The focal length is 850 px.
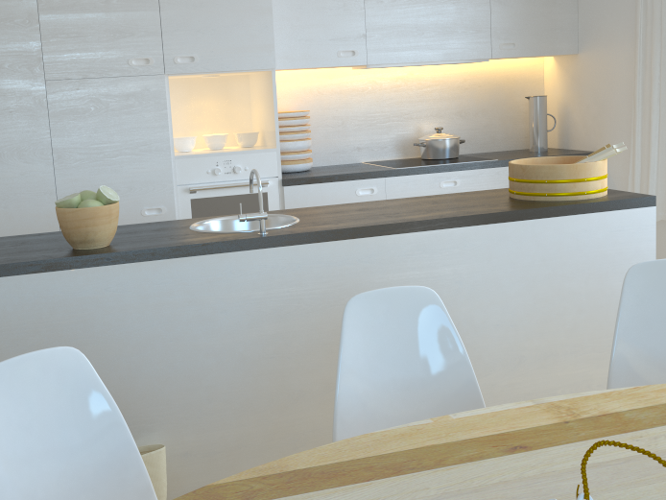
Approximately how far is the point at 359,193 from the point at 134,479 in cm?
307

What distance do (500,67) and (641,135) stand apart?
1.18 meters

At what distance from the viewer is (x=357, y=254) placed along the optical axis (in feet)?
9.55

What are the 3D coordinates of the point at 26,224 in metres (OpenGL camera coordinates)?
(-1.56, 0.13, -4.26)

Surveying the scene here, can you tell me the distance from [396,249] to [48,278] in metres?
1.16

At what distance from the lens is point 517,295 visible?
10.3 ft

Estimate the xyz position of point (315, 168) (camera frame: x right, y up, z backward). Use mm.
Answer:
(-110, 501, -5198)

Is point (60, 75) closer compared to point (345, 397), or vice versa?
point (345, 397)

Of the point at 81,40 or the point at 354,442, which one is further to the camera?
the point at 81,40

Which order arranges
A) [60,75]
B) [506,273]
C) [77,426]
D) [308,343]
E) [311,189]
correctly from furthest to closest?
[311,189]
[60,75]
[506,273]
[308,343]
[77,426]

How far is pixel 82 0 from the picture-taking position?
417cm

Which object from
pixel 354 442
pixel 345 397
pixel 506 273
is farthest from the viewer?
pixel 506 273

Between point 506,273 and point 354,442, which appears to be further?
point 506,273

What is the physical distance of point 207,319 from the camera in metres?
2.78

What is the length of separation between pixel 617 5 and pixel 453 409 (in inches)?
138

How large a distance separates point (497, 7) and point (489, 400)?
282 centimetres

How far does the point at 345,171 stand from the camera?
490 centimetres

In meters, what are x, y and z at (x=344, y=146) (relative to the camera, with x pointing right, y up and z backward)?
(0.07, 0.65, -5.35)

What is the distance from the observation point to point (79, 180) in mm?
4304

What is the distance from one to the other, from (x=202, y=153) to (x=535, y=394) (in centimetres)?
226

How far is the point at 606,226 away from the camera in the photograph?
3.21 m

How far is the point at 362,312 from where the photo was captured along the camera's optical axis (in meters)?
2.18

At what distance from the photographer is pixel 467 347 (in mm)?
3105
